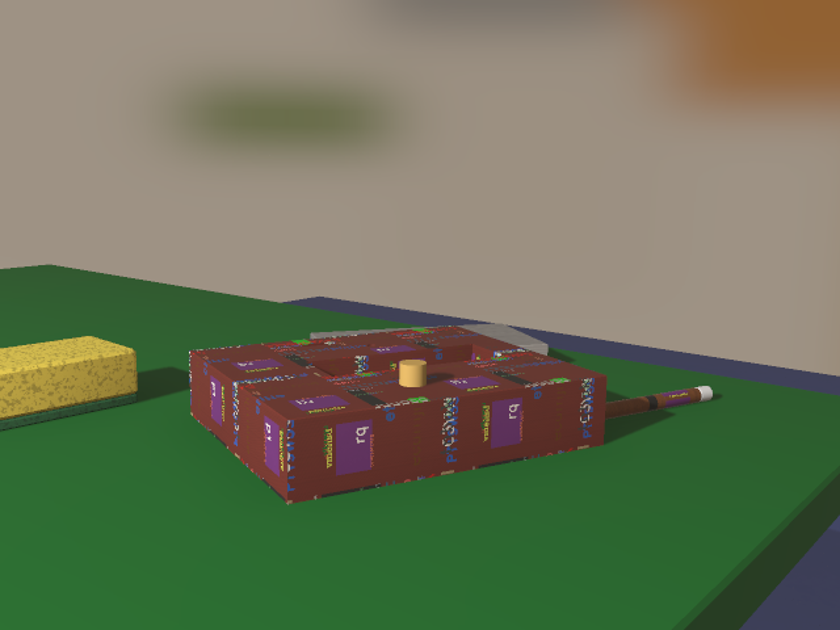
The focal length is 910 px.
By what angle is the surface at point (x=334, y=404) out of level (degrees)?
About 0 degrees
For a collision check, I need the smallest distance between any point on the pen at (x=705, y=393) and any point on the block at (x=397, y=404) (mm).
About 11 millimeters
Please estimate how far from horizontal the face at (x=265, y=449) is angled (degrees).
About 90 degrees
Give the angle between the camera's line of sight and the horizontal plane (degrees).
About 10 degrees
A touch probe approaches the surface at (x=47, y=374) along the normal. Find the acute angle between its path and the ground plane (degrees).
About 1 degree
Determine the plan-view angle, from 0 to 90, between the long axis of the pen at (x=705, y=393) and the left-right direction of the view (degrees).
About 31 degrees
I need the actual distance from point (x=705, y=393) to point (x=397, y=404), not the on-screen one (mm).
About 251 millimeters
